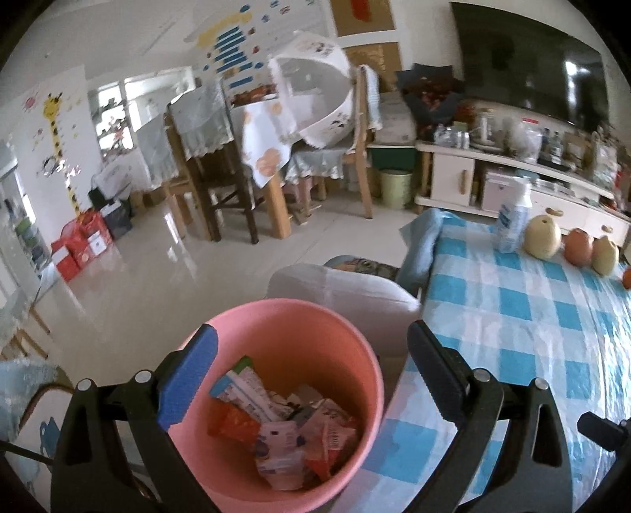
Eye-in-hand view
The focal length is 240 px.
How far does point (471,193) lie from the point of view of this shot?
1174 mm.
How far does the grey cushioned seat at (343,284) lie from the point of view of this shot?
331 mm.
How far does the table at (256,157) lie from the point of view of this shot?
1082 mm.
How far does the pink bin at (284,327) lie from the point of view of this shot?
268 mm.
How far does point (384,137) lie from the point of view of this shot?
1336 mm.
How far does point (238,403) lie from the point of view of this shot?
246 mm.
